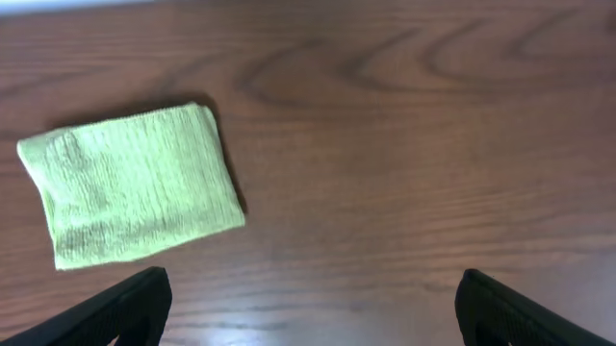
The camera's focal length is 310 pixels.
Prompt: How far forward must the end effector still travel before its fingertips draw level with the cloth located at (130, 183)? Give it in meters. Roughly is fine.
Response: 0.17 m more.

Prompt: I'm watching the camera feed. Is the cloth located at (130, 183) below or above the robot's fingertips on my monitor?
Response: The cloth located at (130, 183) appears above the robot's fingertips in the image.

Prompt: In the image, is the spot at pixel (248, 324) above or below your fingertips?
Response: The spot at pixel (248, 324) appears below the fingertips in the image.

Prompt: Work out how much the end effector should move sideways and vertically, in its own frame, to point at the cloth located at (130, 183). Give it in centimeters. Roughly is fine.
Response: You'd move 16 cm left and 6 cm down.

